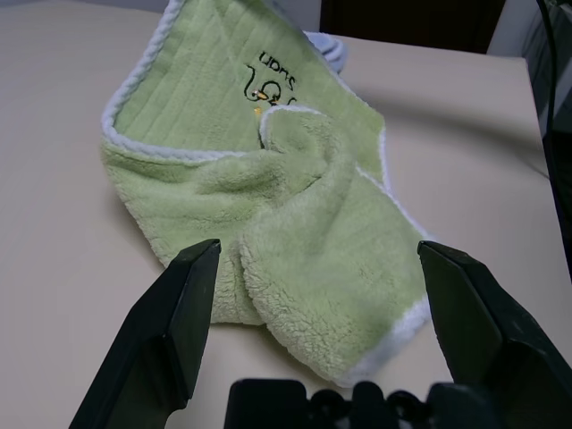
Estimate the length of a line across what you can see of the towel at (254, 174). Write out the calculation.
True size ≈ 24.0 cm
Edges: (143, 56), (409, 338)
Size in pixels = √((409 − 143)² + (338 − 56)²) = 388 px
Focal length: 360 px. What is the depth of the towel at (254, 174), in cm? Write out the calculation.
Depth = focal length × true size / size in pixels = 360 × 24.0 / 388 = 22.3 cm
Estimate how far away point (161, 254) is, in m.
0.222
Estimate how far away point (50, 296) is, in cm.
21.3
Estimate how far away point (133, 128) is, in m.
0.228
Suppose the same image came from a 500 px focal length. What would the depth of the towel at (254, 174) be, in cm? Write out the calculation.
Depth = focal length × true size / size in pixels = 500 × 24.0 / 388 = 30.9 cm
